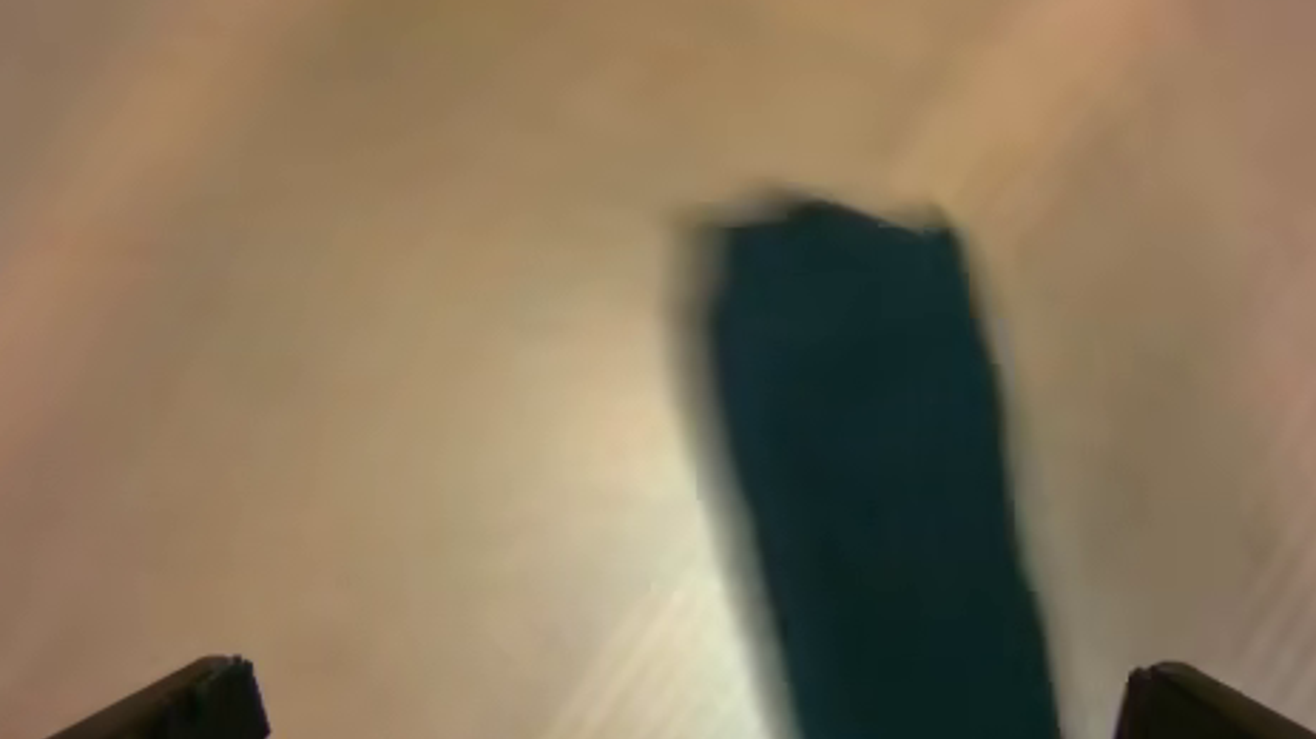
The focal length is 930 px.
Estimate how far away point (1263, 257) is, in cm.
32.2
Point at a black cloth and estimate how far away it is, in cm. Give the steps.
Position in the image: (851, 370)
Opposite edges: (750, 515), (1004, 469)
Size in pixels = √((1004 - 750)² + (515 - 469)²) = 258 px
True size ≈ 9.3 cm
Distance = focal length · true size / size in pixels = 930 · 9.3 / 258 = 33.5 cm
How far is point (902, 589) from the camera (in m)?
0.330
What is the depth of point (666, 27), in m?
0.381
